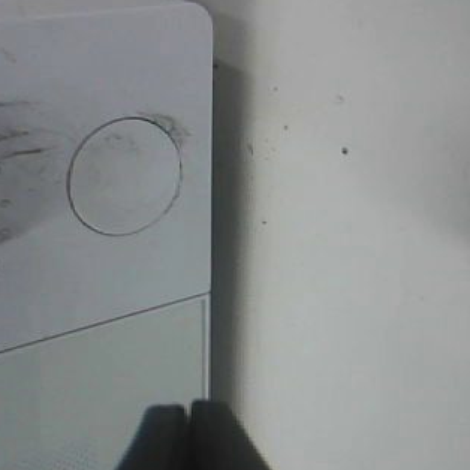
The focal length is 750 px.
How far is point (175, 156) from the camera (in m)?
0.220
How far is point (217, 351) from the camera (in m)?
0.281
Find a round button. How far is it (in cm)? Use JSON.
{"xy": [126, 166], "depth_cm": 21.3}
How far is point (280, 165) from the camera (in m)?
0.226
